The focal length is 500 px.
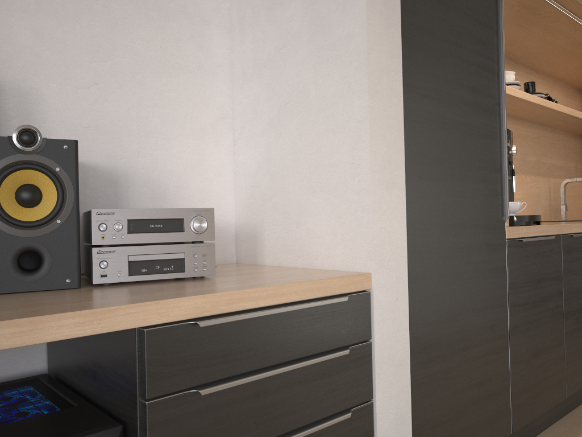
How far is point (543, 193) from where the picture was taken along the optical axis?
136 inches

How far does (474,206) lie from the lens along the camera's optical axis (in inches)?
64.9

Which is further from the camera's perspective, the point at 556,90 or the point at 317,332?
the point at 556,90

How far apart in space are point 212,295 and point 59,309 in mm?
270

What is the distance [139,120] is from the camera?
1.51 m

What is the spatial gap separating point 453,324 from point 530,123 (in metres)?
2.31

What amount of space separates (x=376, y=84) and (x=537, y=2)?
152cm

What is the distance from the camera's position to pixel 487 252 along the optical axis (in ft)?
5.58

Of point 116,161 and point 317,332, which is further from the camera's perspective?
point 116,161

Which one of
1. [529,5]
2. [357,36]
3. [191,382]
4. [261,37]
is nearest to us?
[191,382]

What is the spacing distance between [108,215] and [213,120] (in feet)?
2.15

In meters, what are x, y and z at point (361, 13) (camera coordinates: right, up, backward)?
(0.18, 0.53, -1.31)

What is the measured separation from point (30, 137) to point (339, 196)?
757 mm

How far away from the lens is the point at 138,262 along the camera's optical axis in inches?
45.9

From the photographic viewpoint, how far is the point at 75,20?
4.58 ft

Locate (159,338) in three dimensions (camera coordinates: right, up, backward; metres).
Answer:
(-0.23, -0.21, -0.90)

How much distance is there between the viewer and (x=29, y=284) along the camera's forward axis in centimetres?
106

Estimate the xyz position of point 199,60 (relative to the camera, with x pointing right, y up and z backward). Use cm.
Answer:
(-30, 52, -166)

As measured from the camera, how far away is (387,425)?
1315 millimetres

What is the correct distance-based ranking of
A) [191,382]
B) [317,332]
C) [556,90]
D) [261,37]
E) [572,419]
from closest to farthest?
[191,382] < [317,332] < [261,37] < [572,419] < [556,90]

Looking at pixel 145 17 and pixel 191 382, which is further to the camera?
pixel 145 17

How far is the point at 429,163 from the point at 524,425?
43.1 inches
